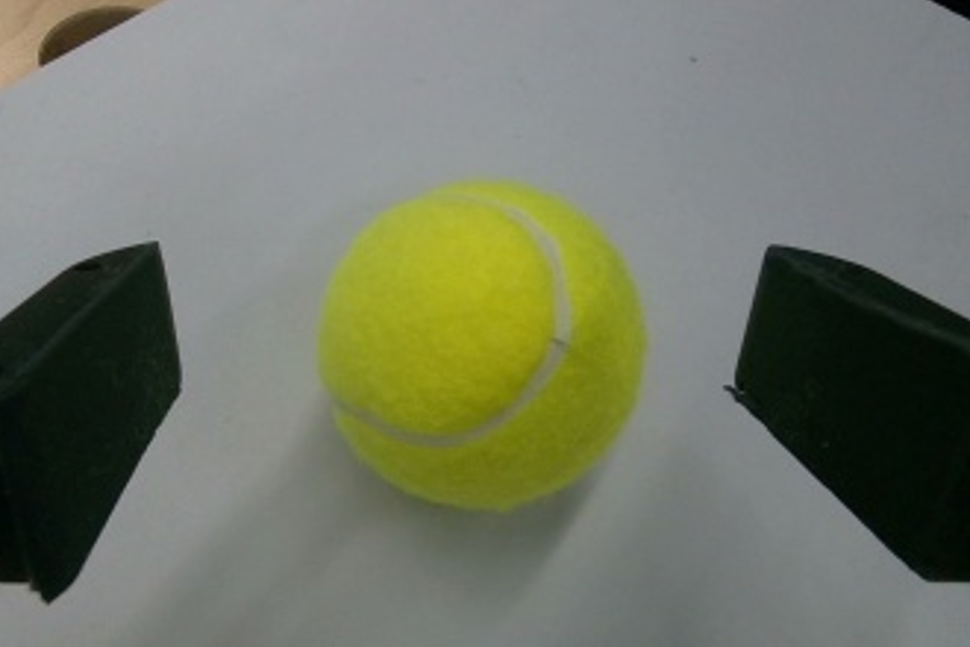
- the tennis ball at column 483, row 336 measured width (m): 0.059
- measured depth of the tennis ball at column 483, row 336 (m): 0.102
